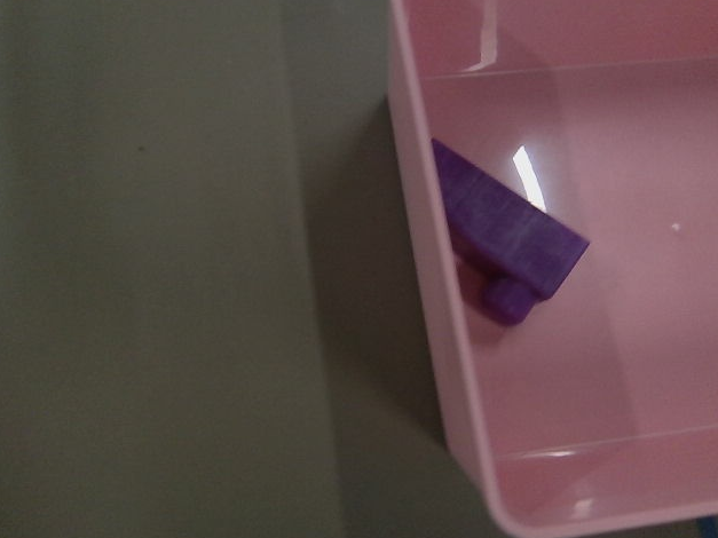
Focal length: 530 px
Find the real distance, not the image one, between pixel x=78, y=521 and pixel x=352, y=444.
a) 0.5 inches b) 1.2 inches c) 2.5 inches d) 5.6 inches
d) 5.6 inches
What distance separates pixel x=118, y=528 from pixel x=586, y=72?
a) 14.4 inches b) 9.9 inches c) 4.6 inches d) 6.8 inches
a) 14.4 inches
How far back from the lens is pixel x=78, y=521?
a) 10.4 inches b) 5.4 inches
a) 10.4 inches
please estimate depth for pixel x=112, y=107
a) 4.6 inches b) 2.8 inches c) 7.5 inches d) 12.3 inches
d) 12.3 inches
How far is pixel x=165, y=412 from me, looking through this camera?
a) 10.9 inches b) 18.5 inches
a) 10.9 inches
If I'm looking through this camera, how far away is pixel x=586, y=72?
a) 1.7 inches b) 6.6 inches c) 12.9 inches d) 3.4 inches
c) 12.9 inches
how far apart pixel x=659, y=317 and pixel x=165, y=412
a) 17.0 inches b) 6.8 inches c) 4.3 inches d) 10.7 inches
d) 10.7 inches
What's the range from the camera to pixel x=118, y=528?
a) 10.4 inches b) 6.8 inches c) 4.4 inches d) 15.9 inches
a) 10.4 inches
